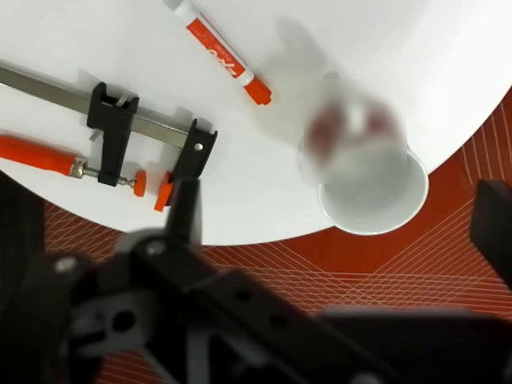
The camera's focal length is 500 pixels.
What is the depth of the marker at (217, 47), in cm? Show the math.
Actual size ≈ 12.1 cm
Edges: (179, 4), (267, 103)
Apparent size = √((267 − 179)² + (103 − 4)²) = 132 px
Distance from the camera = focal length × actual size / apparent size = 500 × 12.1 / 132 = 45.8 cm
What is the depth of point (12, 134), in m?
0.509
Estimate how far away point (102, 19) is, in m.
0.447
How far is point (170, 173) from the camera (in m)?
0.521
